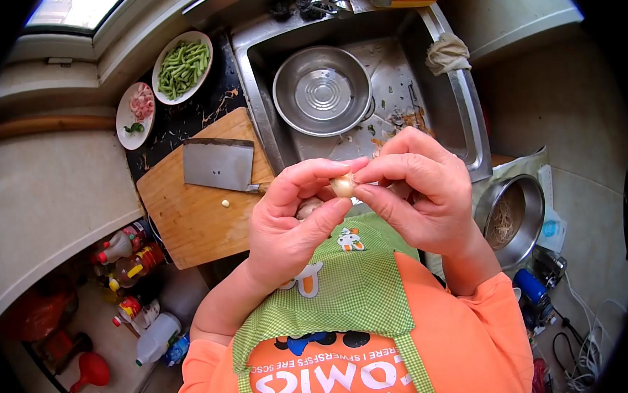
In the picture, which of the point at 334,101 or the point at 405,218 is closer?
the point at 405,218

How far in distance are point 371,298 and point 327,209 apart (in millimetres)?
120

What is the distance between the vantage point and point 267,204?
161mm

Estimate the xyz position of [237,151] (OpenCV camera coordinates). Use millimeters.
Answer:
(-162, -99, 446)

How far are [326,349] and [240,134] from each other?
0.428 metres

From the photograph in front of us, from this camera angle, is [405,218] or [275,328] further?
[275,328]

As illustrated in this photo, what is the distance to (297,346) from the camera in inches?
6.97

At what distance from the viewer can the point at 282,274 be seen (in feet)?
0.555

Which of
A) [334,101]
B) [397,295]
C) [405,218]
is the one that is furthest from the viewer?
[334,101]

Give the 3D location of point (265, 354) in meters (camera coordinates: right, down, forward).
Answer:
(-0.051, 0.167, 0.185)

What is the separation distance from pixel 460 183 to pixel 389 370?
0.170 metres

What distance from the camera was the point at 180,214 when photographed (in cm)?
51.6

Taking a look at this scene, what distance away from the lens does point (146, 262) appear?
0.500 meters

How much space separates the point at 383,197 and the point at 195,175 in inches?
18.71

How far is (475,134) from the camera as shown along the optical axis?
0.427 meters

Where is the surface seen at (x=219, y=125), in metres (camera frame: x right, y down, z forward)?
(-0.212, -0.163, 0.445)

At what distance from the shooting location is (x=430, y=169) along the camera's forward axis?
0.400 feet

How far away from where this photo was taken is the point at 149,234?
0.545 metres

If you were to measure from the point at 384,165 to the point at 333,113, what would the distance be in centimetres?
57.1

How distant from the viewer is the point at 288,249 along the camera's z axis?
0.537 feet

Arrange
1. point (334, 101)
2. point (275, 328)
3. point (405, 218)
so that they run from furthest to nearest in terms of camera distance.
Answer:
point (334, 101), point (275, 328), point (405, 218)

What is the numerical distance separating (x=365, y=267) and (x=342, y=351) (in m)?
0.105
